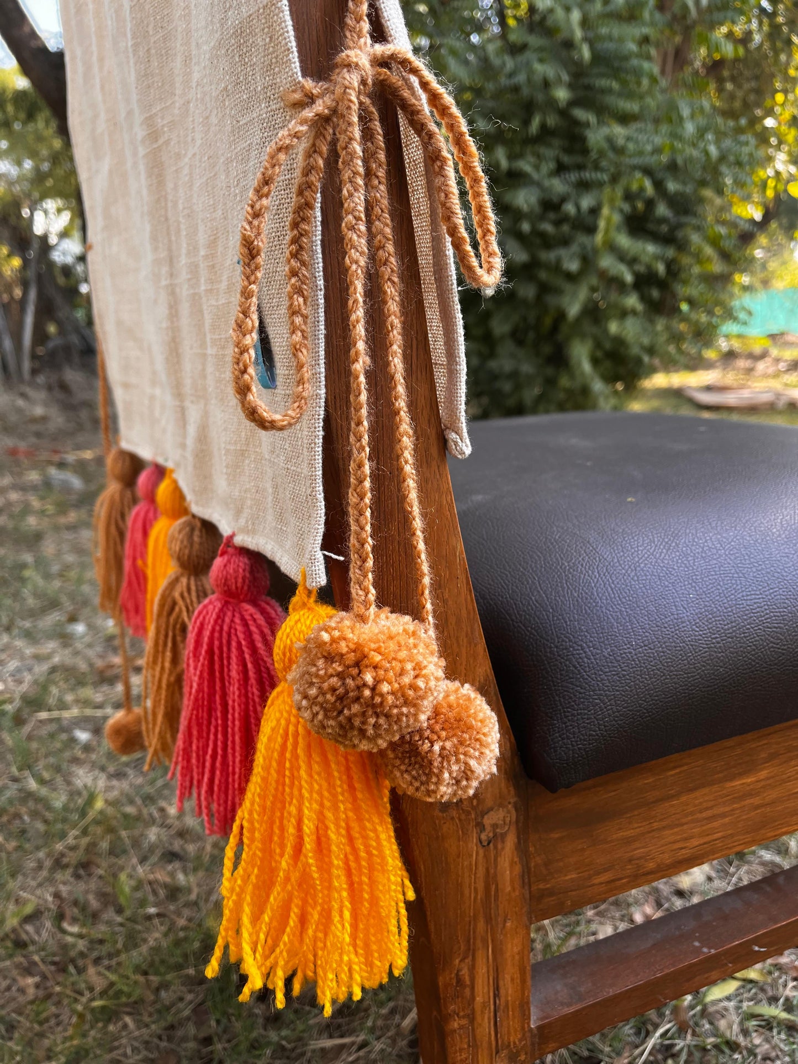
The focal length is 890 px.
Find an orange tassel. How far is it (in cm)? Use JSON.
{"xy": [311, 857], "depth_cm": 30.0}
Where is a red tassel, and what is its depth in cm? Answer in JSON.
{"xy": [227, 686], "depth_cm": 37.6}
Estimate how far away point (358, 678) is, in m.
0.266
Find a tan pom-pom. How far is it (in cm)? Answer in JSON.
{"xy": [366, 679], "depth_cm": 26.5}
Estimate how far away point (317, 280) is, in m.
0.279
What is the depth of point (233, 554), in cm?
38.6
